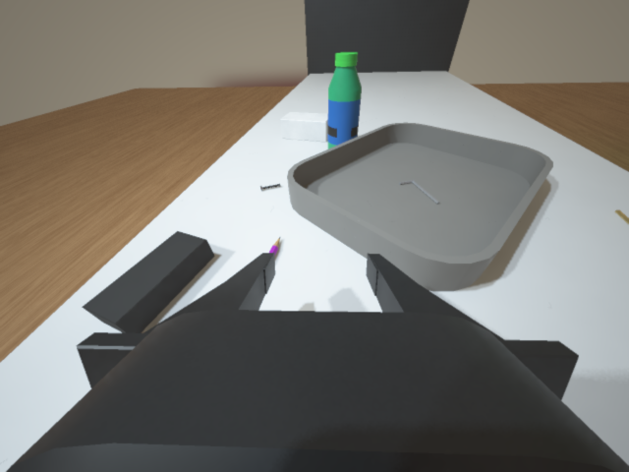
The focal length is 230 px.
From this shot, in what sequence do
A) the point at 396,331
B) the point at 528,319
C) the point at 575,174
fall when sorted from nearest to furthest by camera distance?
the point at 396,331 → the point at 528,319 → the point at 575,174

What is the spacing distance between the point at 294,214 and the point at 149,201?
158.0 cm

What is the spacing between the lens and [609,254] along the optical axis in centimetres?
20.4

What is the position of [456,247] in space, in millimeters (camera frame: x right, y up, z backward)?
(132, -11, -212)

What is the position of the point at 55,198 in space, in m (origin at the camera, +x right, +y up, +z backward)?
(-1.727, 0.252, -1.518)

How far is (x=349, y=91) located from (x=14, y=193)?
2.49m

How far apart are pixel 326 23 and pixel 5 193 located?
237.8 cm

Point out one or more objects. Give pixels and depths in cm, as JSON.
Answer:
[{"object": "hex key", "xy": [422, 189], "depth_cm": 28.3}, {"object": "tray", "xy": [444, 171], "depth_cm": 32.0}, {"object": "block", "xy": [150, 283], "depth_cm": 16.9}, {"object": "bottle", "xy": [344, 100], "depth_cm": 32.8}]

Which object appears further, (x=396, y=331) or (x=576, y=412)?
(x=576, y=412)

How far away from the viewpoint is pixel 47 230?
4.141ft

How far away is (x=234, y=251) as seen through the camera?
22.3 cm

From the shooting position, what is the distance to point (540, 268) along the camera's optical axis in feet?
0.64

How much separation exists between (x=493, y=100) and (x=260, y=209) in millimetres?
704

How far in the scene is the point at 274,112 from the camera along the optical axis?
589mm

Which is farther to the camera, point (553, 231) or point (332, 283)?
point (553, 231)

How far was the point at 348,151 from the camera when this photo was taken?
1.104ft

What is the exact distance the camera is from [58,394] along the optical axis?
0.14 metres

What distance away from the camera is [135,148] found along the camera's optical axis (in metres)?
2.13
